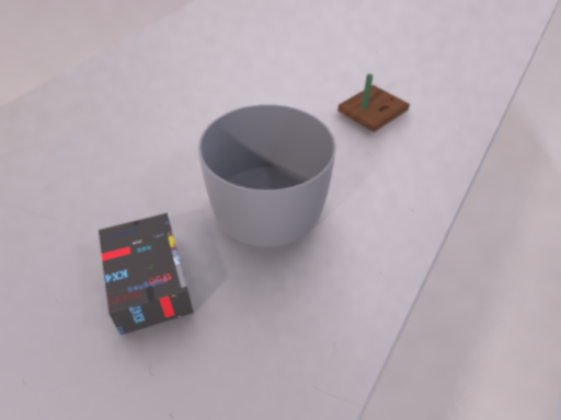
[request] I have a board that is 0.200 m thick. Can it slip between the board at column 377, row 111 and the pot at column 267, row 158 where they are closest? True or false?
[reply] False
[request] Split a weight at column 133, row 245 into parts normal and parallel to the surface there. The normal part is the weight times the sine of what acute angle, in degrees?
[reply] 90 deg
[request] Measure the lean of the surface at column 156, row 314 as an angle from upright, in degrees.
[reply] 0 deg
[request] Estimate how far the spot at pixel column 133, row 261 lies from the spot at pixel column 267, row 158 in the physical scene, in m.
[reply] 0.176 m
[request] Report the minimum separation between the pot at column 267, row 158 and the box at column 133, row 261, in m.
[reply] 0.038 m
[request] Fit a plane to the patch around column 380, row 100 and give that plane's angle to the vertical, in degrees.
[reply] 89 deg
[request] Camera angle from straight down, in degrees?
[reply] 43 deg
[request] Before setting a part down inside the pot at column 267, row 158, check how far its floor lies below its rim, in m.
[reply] 0.071 m
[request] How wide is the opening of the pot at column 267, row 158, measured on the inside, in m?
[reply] 0.110 m
